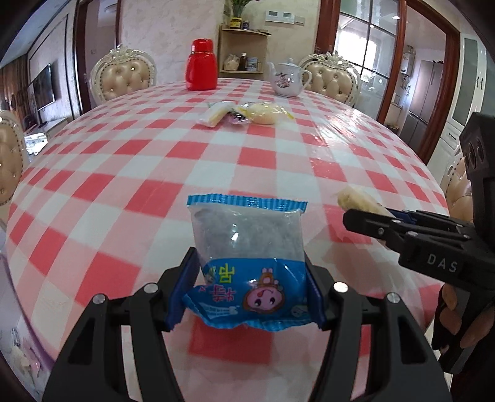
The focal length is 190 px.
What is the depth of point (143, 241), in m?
0.155
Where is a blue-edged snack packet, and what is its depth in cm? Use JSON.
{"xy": [248, 240], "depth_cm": 9.6}
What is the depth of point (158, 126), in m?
0.354
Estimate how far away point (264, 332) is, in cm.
11.0
